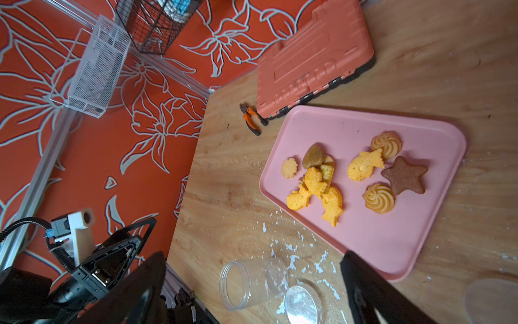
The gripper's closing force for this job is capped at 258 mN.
Please estimate how far the cookies near <361, 168> lies ahead of the gripper tips along its pointing axis. Tell me briefly.
Around 19.5 centimetres forward.
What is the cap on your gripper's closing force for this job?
258 mN
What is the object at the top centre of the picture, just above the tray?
It is an orange-red plastic case with a dark edge.
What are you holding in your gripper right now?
Nothing appears to be held; the gripper fingers look open and apart.
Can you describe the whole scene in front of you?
A wooden tabletop holds a pink tray of assorted cookies or crackers, with an orange-red case behind it and a clear container lying on its side near white bits scattered on the table. To the left is a red surface with a white floral line pattern, along with a white basket, a dark wire basket and some black and white equipment. Dark gripper fingers show along the bottom edge.
Lateral offset direction of the cookies near <361, 168> relative to the TCP: left or right? Tell me briefly.
Right for the cookies near <361, 168>.
